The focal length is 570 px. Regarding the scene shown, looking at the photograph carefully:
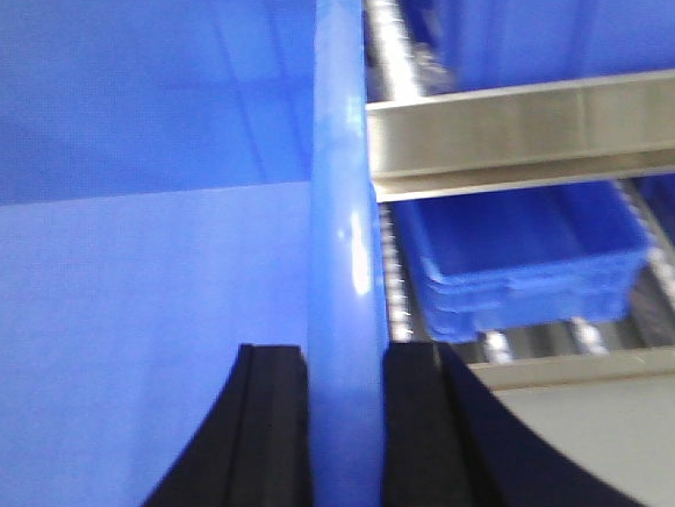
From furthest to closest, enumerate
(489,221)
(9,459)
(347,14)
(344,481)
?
(489,221) → (9,459) → (347,14) → (344,481)

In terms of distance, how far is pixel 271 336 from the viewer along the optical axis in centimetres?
28.9

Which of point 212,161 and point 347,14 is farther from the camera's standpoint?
point 212,161

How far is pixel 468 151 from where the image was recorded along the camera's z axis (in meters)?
0.461

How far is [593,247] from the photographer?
2.987 ft

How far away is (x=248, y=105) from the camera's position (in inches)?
11.24

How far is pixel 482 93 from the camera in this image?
0.427m

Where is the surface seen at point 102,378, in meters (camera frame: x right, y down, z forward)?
(-0.117, 0.062, 0.293)

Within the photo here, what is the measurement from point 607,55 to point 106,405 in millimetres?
393

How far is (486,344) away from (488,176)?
0.504 m

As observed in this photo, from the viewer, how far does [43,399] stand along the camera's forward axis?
0.291 metres

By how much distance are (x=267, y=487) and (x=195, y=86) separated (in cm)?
23.9

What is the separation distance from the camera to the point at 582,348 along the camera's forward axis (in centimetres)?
94.2

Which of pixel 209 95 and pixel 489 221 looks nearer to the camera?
pixel 209 95

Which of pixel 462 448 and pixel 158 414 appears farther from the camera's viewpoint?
pixel 158 414

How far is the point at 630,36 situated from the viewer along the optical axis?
0.399 m

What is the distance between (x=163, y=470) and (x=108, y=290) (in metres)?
0.101

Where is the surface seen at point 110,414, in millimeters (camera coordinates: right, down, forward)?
(-108, 77, 283)

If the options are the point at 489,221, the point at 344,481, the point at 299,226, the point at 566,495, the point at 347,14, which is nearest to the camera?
the point at 566,495

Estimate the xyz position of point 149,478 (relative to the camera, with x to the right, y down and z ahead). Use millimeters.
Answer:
(-88, 105, 278)

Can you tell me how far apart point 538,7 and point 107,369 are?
0.344 meters

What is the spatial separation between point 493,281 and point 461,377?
736 millimetres

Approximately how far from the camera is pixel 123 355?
0.984ft
